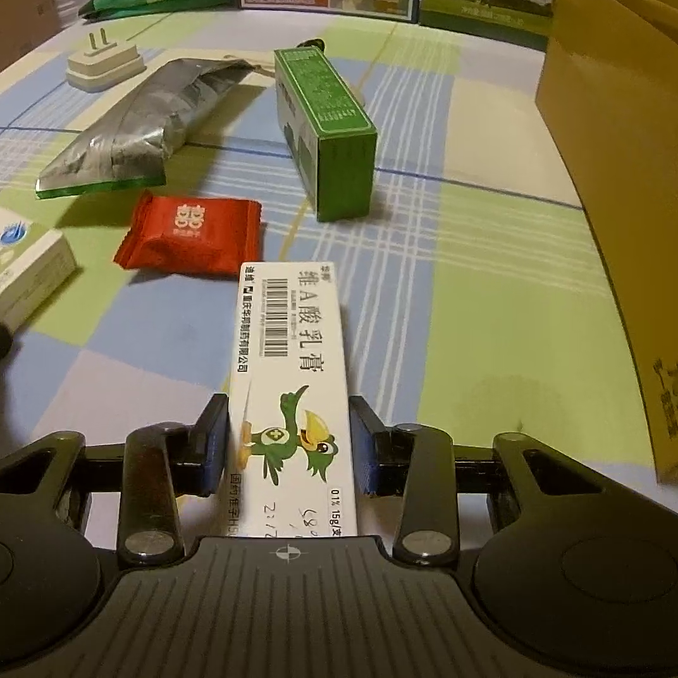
As far as I can tell, the brown cardboard box at (668, 209) is 6.2 in from the camera.
Based on the photo, the length of the red snack packet is estimated at 2.6 in.
From the long white ointment box at (291, 362) to the red snack packet at (190, 234) it is 3.9 in.
Looking at the long white ointment box at (291, 362) and the green medicine box at (326, 134), what sits nearer the lens is the long white ointment box.
